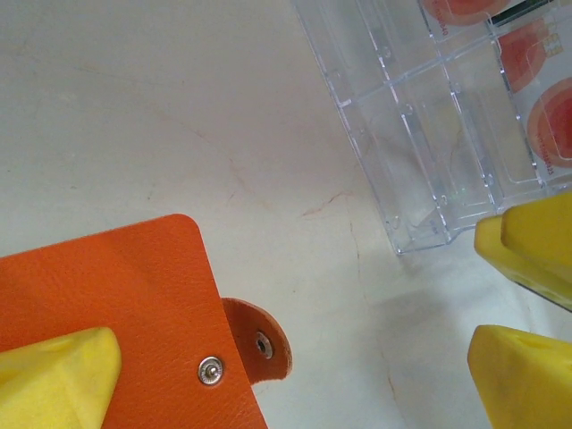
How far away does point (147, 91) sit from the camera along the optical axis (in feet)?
0.432

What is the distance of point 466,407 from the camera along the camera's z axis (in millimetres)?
244

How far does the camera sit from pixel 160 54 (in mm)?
138

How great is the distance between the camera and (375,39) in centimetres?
21.2

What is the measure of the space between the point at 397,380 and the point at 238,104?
0.172 m

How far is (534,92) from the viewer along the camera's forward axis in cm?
21.0

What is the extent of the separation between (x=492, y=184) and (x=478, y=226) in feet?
0.290

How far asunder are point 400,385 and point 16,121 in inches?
8.44

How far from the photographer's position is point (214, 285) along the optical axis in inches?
4.45

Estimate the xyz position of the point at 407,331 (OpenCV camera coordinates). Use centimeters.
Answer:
(7.4, 7.1, 21.3)

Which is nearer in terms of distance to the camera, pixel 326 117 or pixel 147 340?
pixel 147 340

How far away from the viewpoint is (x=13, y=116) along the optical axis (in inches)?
4.06

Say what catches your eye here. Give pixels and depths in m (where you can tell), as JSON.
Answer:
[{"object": "credit cards", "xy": [536, 54], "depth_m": 0.205}, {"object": "clear plastic tray", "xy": [420, 134]}]

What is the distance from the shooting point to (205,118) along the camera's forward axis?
0.480 ft

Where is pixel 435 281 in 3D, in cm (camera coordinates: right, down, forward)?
(10.5, 4.8, 24.5)

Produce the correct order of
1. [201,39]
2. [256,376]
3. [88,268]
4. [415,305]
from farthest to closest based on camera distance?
[415,305], [201,39], [256,376], [88,268]

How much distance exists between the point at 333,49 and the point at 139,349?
19.2 centimetres

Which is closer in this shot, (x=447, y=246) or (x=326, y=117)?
(x=326, y=117)
